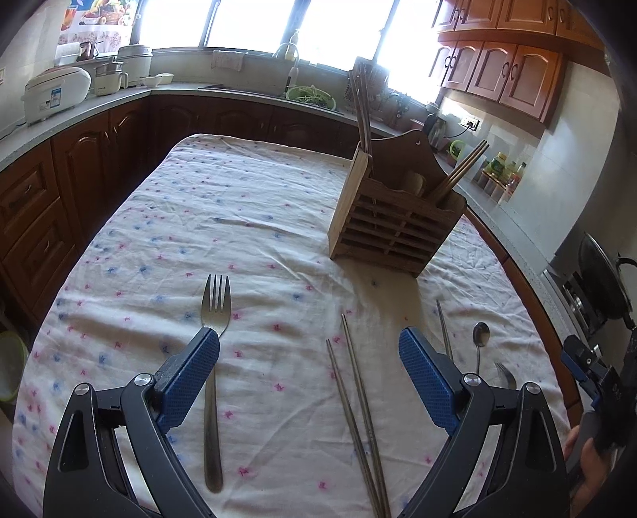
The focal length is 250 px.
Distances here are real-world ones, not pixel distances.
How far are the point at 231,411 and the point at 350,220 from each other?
229 millimetres

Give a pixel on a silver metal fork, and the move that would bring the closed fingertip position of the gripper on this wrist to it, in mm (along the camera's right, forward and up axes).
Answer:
(211, 412), offset (-69, 15, -76)

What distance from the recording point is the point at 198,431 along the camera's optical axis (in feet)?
0.432

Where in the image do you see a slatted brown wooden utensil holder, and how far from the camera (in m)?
[394, 223], 0.278 m

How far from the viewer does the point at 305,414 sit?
0.166 m

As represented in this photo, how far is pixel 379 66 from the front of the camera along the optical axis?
1.184m

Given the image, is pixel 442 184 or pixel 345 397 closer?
pixel 345 397

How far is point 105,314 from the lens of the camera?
16.6cm

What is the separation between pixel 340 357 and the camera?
0.214 m

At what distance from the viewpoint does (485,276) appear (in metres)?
0.407

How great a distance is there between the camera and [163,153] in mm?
1130

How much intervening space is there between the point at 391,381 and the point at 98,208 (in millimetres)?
1239

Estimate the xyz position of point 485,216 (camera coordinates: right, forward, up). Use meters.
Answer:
(0.552, 0.600, 0.138)

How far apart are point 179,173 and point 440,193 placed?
0.418 metres

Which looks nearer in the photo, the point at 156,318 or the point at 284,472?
the point at 284,472

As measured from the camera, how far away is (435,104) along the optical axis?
1.479 metres

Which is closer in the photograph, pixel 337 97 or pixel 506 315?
pixel 506 315

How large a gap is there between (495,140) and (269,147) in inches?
55.64

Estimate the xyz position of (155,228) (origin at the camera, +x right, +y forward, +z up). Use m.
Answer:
(-0.187, 0.263, 0.041)
